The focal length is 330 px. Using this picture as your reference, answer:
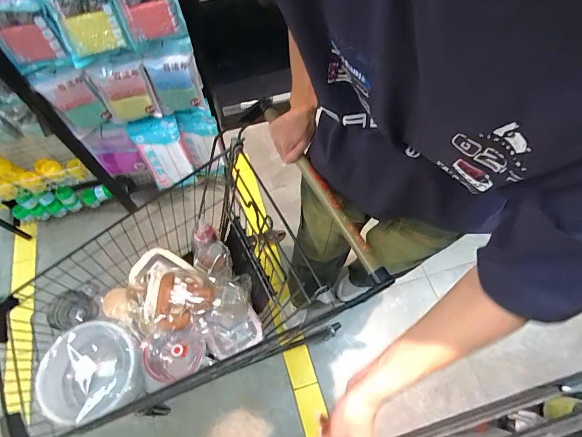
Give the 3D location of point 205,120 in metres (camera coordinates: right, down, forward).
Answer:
(-0.332, -0.379, 1.262)

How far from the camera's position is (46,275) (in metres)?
0.735

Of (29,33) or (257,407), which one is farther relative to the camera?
(257,407)

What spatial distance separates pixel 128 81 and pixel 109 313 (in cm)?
71.3

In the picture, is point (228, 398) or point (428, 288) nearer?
point (228, 398)

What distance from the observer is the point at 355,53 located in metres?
0.329

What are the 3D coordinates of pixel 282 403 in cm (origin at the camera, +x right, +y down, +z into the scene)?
(-3.5, 72.6, 133.0)

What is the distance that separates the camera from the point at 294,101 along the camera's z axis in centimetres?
64.1

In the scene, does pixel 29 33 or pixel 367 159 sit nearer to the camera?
pixel 367 159

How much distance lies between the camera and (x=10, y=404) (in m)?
0.640

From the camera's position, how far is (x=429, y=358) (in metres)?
0.400

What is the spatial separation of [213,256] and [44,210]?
118.5cm

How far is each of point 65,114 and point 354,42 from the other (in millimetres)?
1046

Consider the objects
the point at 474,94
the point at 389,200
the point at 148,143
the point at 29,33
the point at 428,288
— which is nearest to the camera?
the point at 474,94

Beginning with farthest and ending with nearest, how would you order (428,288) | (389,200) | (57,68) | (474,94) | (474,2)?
(428,288)
(57,68)
(389,200)
(474,94)
(474,2)

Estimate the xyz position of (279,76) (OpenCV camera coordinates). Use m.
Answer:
(-0.077, -0.888, 2.065)

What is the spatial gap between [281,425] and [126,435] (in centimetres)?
58.0

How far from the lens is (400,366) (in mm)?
415

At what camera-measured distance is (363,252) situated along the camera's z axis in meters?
0.581

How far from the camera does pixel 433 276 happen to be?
153.1cm

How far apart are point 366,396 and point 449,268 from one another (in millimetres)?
1274

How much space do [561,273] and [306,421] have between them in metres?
1.167

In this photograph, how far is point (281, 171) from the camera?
68.72 inches
